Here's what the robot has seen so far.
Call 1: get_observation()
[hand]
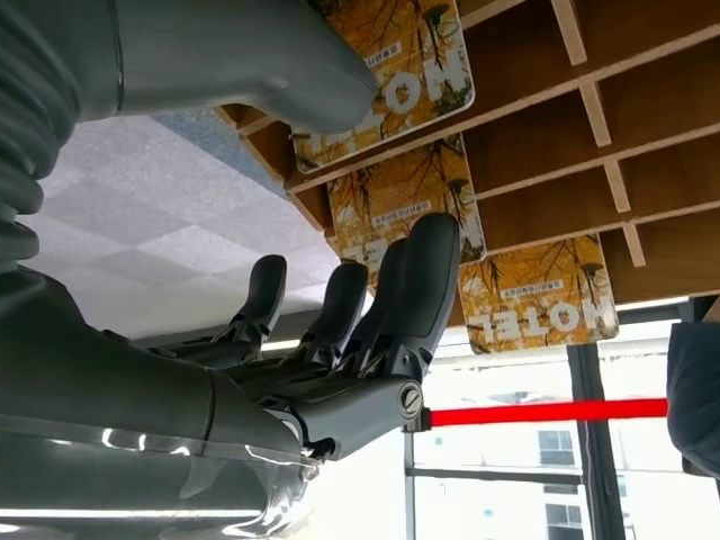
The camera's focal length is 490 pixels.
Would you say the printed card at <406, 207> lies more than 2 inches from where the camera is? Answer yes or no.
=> yes
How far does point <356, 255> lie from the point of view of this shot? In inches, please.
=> 5.8 inches
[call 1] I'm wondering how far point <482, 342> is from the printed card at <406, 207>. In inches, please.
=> 2.0 inches
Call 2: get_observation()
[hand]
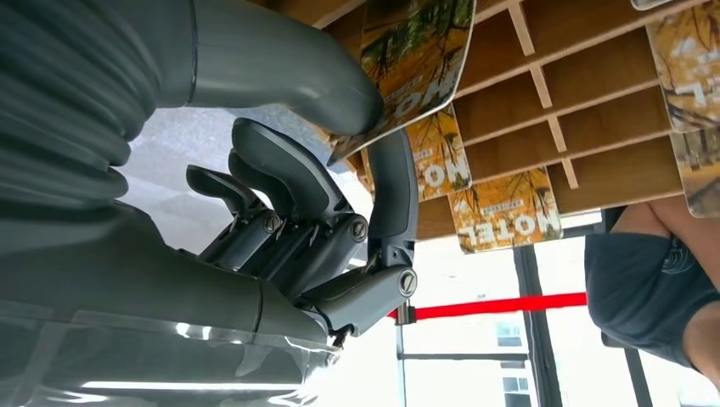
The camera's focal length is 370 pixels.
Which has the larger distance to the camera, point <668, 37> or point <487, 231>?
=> point <487, 231>
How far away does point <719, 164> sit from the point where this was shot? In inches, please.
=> 4.7 inches
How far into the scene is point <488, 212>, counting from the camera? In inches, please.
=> 6.4 inches
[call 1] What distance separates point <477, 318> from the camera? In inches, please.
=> 6.1 inches
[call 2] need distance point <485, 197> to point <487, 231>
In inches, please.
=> 0.6 inches
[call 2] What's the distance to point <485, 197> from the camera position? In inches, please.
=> 6.4 inches
